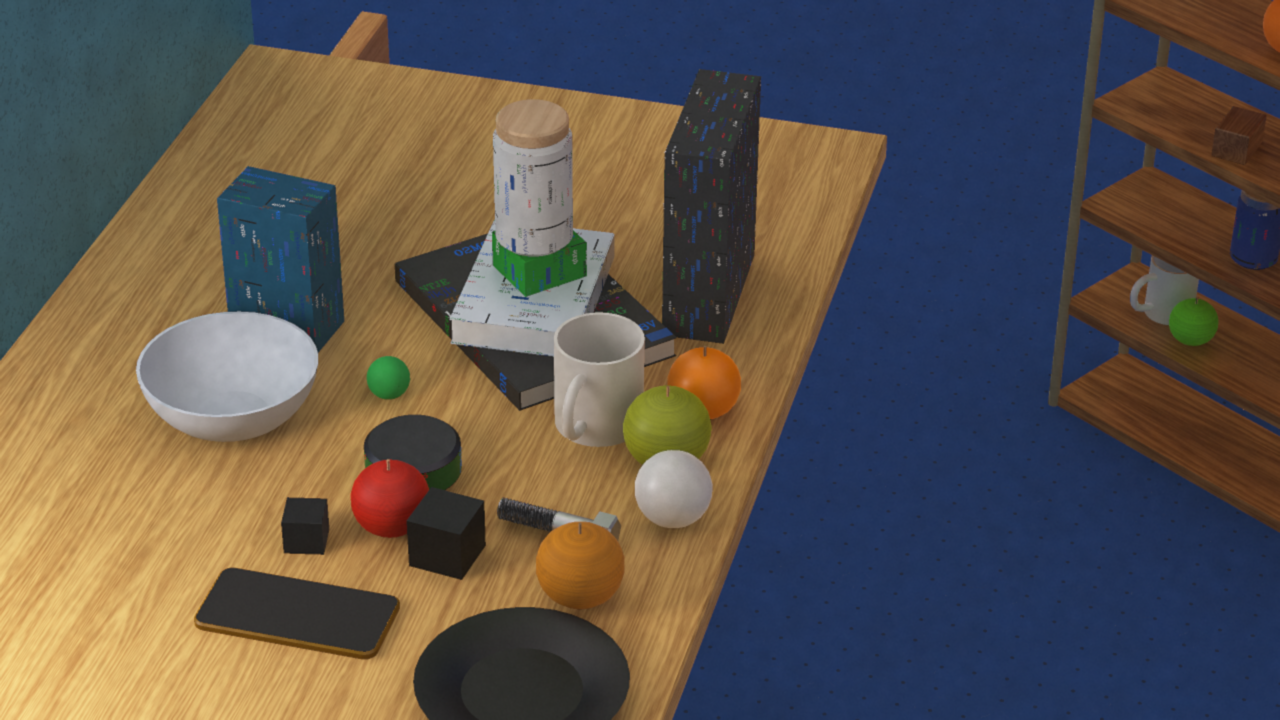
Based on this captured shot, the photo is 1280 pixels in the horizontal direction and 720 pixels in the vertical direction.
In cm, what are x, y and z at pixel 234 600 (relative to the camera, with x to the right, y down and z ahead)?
(-33.5, 19.9, 229.5)

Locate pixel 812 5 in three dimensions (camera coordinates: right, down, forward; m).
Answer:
(0.298, -0.612, 4.799)

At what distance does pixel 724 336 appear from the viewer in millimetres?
2608

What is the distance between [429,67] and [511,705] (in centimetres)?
254.2

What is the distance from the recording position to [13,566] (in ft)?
7.680

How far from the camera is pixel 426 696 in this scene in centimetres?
219.3

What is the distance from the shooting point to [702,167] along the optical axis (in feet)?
8.219

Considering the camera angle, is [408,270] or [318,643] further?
[408,270]

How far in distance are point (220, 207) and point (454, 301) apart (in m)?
0.243

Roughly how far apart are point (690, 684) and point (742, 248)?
0.895 m

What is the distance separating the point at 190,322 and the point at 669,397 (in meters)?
0.455

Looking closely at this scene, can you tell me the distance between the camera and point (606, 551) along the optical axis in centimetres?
226.9

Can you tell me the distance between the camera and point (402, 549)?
2.363 meters

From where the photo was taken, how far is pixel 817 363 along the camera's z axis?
12.913 feet

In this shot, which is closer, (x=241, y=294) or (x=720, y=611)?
(x=241, y=294)

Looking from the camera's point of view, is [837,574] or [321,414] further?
[837,574]

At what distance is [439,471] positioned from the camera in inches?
94.74
